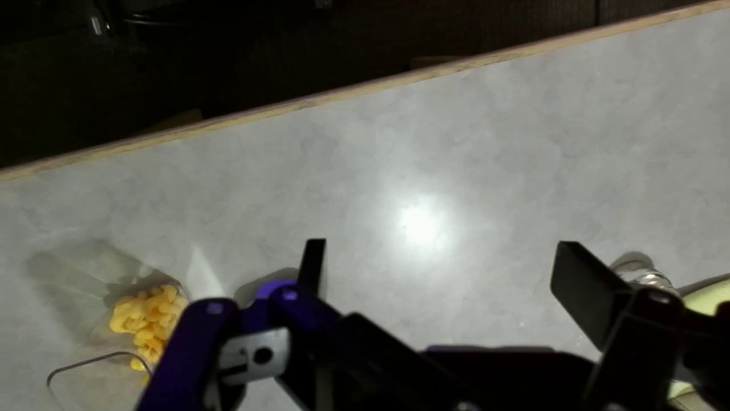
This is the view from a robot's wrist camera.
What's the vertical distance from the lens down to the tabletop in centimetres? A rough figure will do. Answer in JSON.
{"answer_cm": 51}
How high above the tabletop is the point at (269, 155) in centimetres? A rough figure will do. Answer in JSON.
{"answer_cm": 0}
